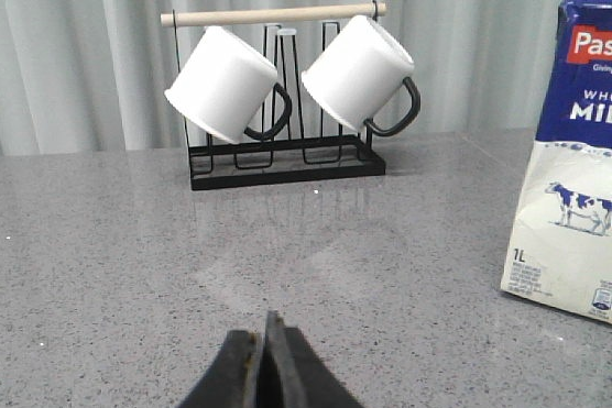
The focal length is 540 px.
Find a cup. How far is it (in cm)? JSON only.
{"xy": [227, 79], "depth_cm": 52.6}
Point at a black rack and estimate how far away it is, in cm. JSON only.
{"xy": [302, 158], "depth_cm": 69.0}
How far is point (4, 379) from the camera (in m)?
0.327
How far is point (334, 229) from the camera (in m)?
0.499
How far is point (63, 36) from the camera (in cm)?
69.7
